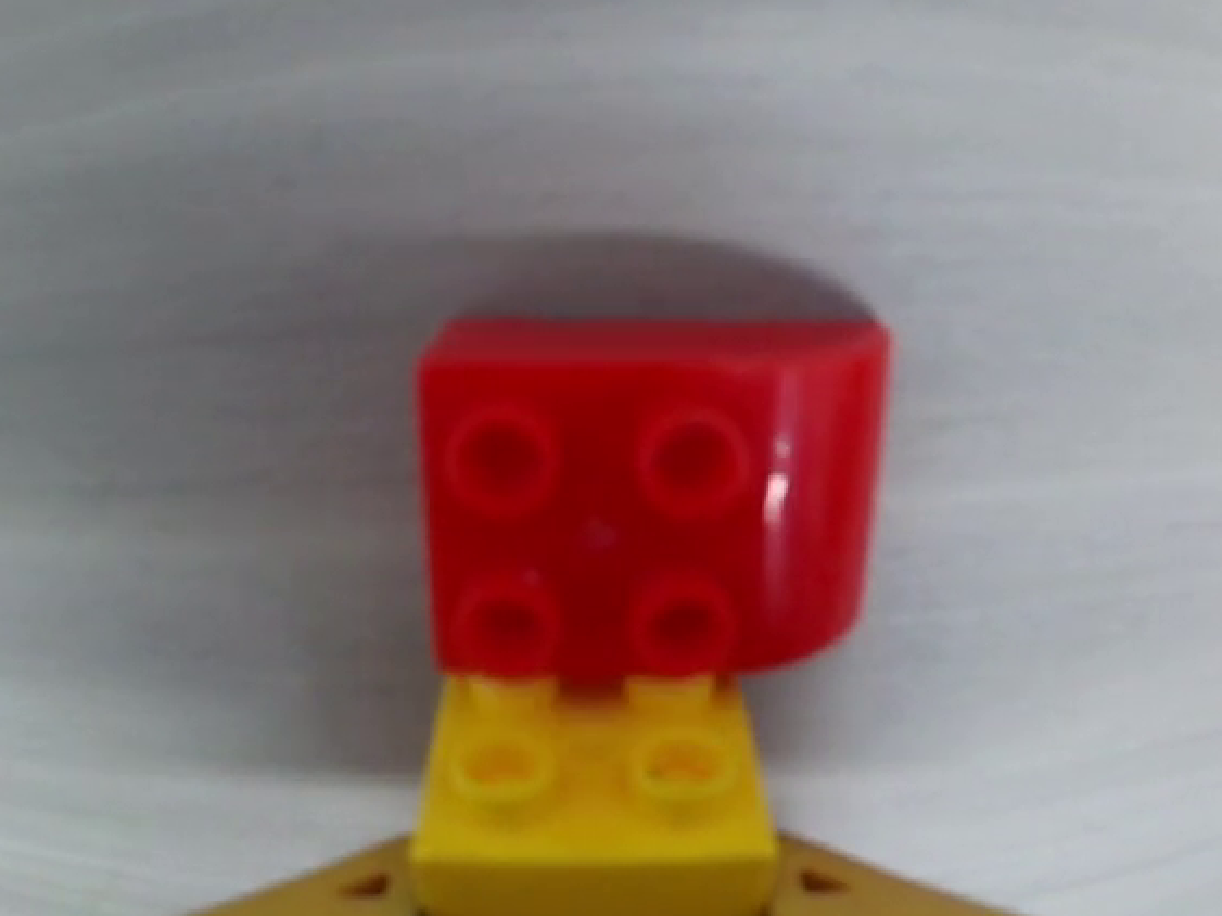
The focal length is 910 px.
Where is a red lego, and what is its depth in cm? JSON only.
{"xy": [652, 487], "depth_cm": 7.7}
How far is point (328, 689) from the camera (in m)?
0.11
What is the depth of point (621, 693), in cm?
8.5
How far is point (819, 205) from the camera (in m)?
0.09
